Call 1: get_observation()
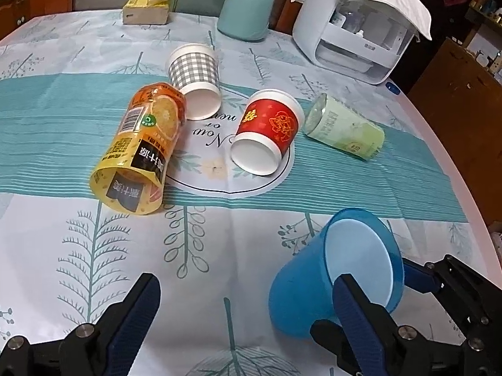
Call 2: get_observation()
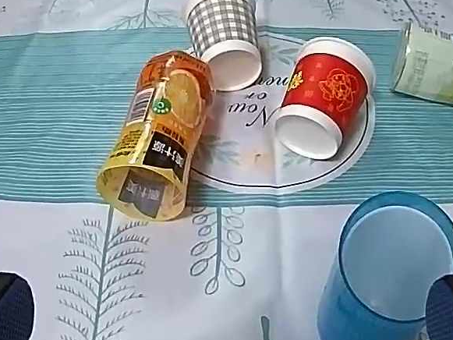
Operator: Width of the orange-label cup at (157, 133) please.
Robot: About 0.054 m across.
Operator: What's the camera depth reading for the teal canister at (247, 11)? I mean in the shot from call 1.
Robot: The depth is 0.444 m.
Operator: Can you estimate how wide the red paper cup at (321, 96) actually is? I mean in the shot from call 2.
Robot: Somewhere near 0.061 m.
